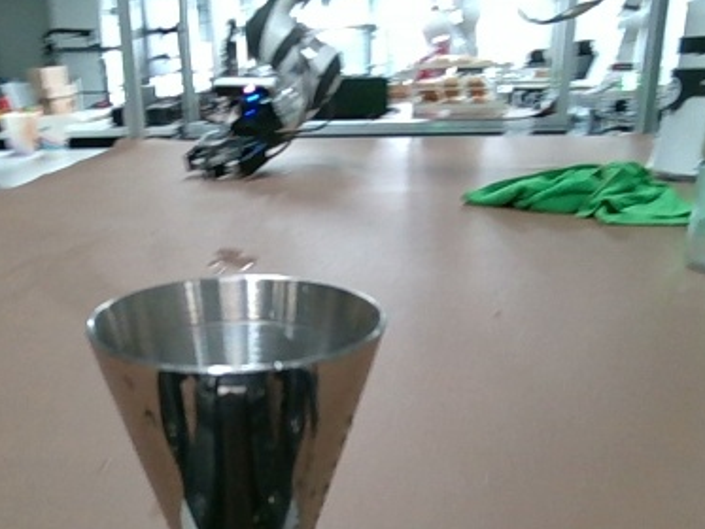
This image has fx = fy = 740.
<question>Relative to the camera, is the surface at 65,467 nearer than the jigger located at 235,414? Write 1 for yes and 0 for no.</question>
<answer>0</answer>
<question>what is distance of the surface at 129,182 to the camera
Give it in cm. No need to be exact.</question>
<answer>111 centimeters from the camera.</answer>
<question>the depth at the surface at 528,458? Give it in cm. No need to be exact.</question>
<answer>The surface at 528,458 sits about 31 centimeters away.</answer>
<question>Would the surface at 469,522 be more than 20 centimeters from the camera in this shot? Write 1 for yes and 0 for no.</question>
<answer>1</answer>
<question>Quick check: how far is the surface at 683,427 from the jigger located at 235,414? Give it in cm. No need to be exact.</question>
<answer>Close to 30 centimeters.</answer>
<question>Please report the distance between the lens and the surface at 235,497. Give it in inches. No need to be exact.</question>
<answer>Depth: 4 inches.</answer>
